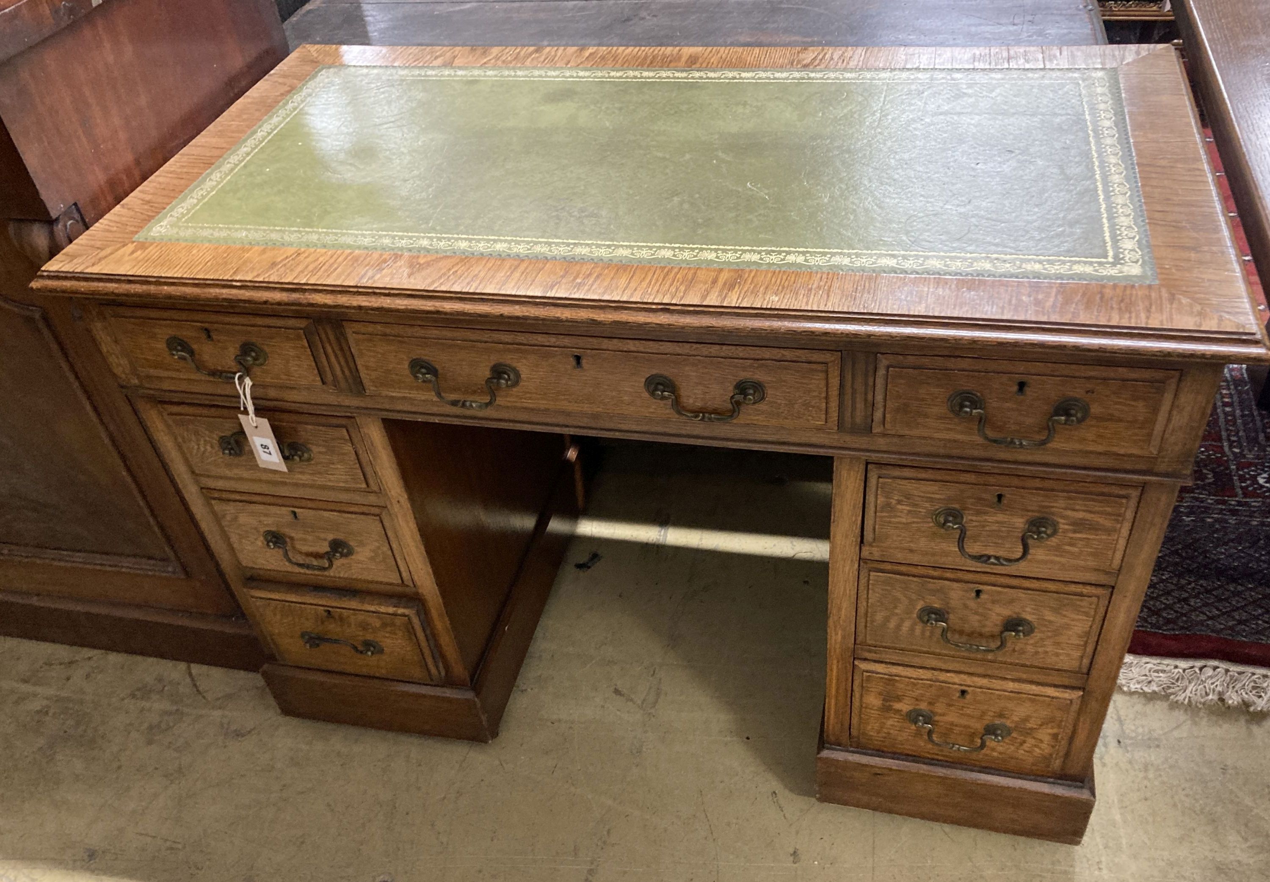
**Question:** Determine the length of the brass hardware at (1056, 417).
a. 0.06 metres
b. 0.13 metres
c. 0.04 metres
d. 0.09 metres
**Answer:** b

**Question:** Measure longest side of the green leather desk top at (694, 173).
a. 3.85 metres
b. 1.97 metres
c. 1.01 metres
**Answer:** c

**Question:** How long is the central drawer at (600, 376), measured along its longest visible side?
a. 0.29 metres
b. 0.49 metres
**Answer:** b

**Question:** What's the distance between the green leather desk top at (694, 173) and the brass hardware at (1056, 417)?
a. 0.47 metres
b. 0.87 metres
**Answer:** a

